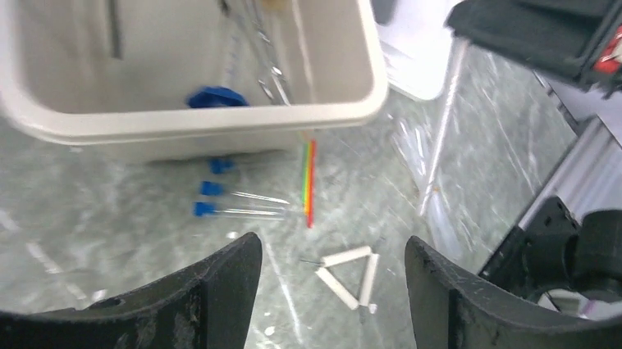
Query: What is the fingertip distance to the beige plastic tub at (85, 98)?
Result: About 0.227 metres.
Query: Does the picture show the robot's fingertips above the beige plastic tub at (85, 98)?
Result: No.
